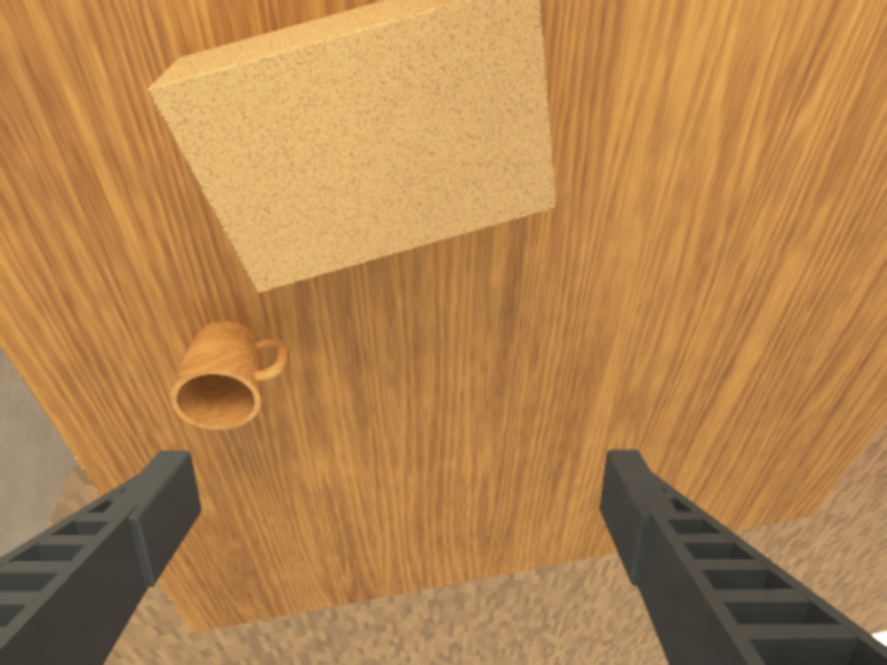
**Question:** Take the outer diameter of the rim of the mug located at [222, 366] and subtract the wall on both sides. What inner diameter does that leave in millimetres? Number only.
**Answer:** 63

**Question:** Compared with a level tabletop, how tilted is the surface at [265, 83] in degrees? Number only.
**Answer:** 0

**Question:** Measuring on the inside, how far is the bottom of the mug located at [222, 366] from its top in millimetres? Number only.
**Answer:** 73

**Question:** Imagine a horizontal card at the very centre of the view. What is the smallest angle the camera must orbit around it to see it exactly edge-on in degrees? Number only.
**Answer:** 51

